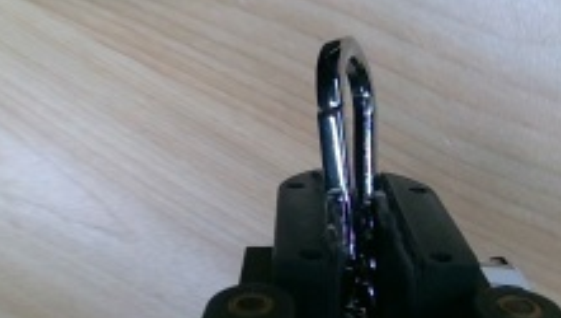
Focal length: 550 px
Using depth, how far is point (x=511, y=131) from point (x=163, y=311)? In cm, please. Roughly 12.2 cm.
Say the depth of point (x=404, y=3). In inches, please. Roughly 6.5 in.
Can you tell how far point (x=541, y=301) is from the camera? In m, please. Roughly 0.072 m.
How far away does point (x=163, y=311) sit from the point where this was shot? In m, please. Roughly 0.174 m.
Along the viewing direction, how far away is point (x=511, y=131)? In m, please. Roughly 0.164 m.
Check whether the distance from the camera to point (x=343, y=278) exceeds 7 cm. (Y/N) Y.
